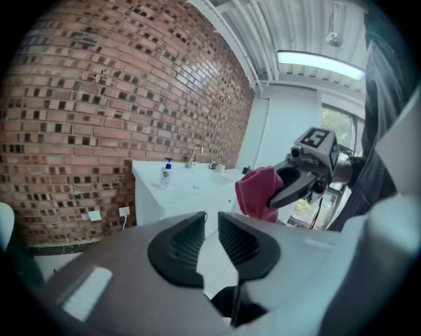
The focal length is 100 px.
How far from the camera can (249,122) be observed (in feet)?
6.23

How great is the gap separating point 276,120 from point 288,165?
1971mm

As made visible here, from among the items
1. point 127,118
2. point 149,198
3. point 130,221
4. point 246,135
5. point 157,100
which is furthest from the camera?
point 246,135

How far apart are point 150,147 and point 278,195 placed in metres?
0.81

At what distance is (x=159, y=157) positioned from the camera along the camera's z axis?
76.5cm

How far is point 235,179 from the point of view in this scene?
1.07 meters

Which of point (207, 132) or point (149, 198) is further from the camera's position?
point (207, 132)

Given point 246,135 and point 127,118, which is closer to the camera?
point 127,118

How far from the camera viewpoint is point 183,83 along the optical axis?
0.68 meters

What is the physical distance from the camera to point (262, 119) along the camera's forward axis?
174.7 cm

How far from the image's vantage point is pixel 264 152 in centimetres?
172.1

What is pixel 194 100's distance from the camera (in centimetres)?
83.4

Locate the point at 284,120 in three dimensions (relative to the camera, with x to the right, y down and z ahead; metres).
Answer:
(1.348, -0.848, 1.513)

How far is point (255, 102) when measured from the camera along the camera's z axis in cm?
181.4

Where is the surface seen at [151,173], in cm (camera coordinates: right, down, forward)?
(-42.4, 4.7, 63.6)

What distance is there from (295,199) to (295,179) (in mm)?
37

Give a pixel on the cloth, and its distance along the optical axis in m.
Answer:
(258, 192), 0.151 m

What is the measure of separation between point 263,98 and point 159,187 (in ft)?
7.91
